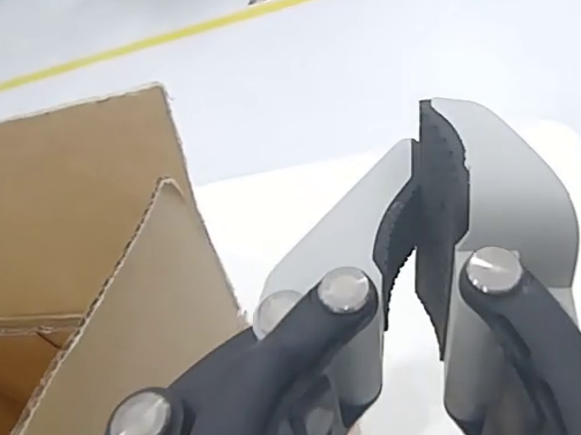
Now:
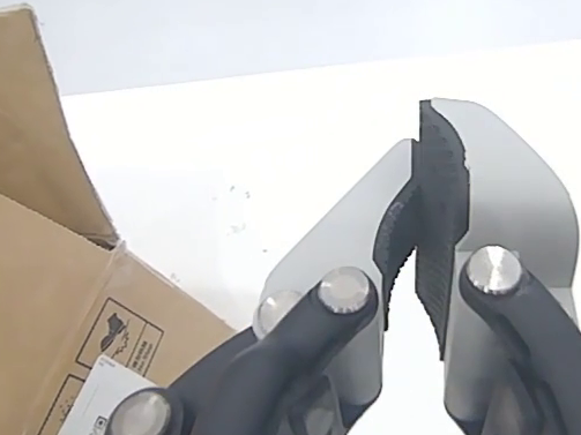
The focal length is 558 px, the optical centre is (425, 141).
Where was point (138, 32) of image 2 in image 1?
hidden
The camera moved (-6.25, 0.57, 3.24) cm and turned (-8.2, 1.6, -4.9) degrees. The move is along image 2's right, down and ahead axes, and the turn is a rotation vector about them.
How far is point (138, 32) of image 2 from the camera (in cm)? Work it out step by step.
Same point in image 1: hidden, so can't triangulate
Estimated depth: about 195.6 cm
